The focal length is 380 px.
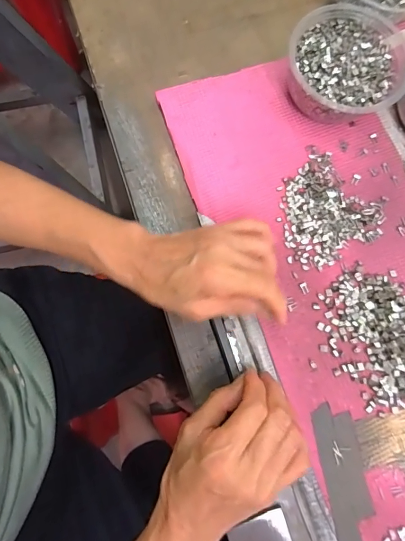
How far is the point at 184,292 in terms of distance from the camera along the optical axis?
29.9 cm

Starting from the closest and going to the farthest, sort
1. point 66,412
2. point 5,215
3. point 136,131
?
1. point 5,215
2. point 136,131
3. point 66,412

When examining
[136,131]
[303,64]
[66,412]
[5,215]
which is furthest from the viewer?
[66,412]

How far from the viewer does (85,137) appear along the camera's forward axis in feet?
3.08

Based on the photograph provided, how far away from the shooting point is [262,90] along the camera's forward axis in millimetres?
391

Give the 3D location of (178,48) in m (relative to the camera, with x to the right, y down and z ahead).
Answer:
(-0.027, -0.255, 0.400)

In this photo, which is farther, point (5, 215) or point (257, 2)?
point (257, 2)

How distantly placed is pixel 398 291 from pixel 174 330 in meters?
0.21

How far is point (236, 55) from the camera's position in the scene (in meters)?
0.40

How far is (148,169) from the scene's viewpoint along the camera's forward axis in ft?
1.25

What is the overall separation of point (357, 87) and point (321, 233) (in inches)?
5.64

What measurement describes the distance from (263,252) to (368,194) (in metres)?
0.15

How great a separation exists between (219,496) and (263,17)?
0.47 m

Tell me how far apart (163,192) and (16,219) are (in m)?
0.14

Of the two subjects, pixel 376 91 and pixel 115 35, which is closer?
pixel 376 91

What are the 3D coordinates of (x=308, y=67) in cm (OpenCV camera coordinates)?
(10.2, -19.5, 34.5)

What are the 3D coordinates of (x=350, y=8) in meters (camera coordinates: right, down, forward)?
(0.149, -0.263, 0.354)

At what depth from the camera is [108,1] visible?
0.40 m

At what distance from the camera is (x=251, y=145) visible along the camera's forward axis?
382mm

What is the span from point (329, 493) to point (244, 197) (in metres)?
0.27

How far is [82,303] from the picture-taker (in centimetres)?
55.9

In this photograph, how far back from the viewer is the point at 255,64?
15.55 inches

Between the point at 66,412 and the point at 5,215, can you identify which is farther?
the point at 66,412
